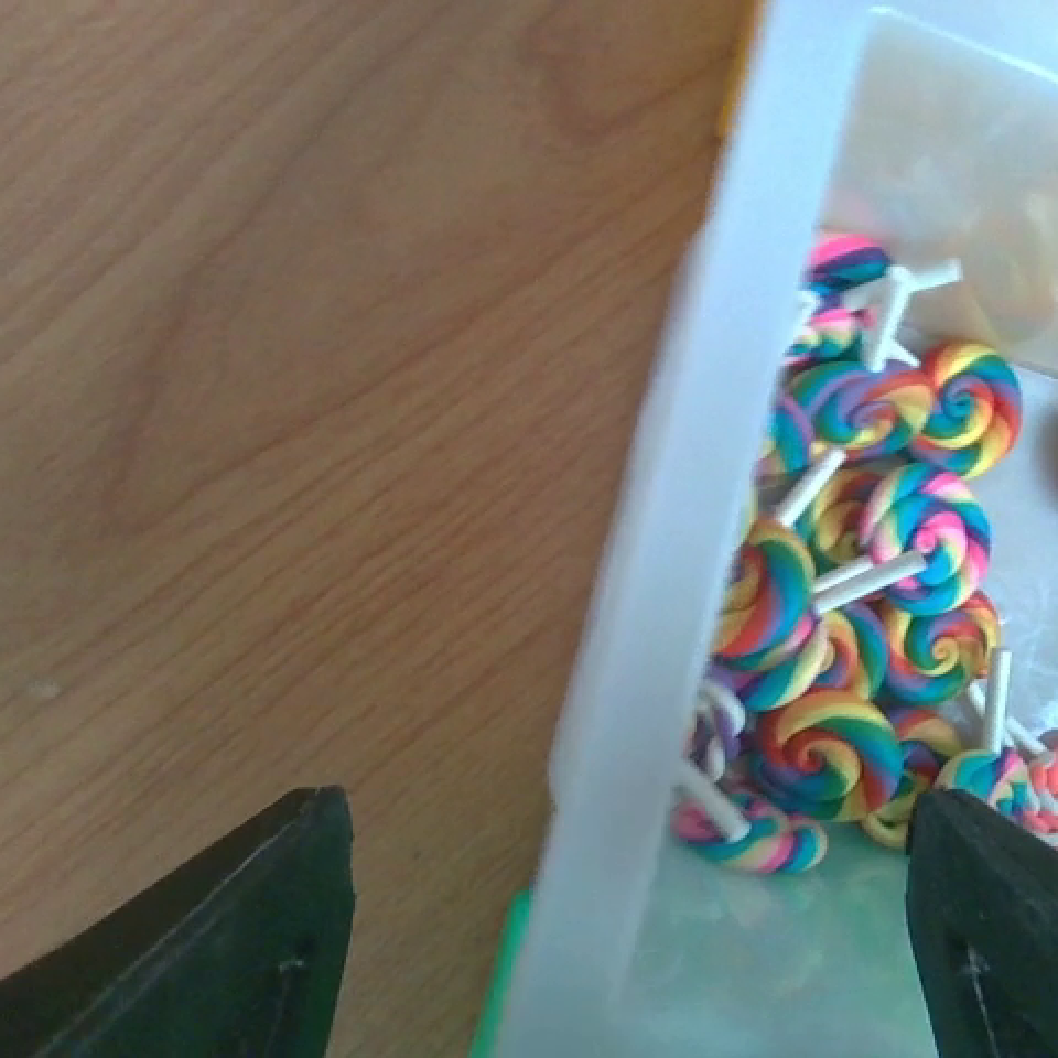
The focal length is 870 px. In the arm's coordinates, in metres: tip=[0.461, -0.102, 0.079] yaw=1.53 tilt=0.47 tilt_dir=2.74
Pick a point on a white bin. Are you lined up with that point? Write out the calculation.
White bin: at (657, 554)
Going straight down, the gripper lands at: (632, 844)
Offset right in the picture ≈ 0.001 m
Offset up in the picture ≈ 0.033 m
Picture right, in the arm's axes = (cos(yaw), sin(yaw)) = (cos(1.53), sin(1.53)) = (0.041, 0.999)
Picture up, in the arm's axes = (-sin(yaw), cos(yaw)) = (-0.999, 0.041)
Move = offset right × picture right + offset up × picture up = 0.001 × (0.041, 0.999) + 0.033 × (-0.999, 0.041) = (-0.033, 0.002) m
New position = tip + move = (0.461, -0.102) + (-0.033, 0.002) = (0.428, -0.100) m
Length of the move = √((-0.033)² + 0.002²) = 0.033 m
Lined up (within 0.02 m)? 0.033 ≥ 0.02, so no
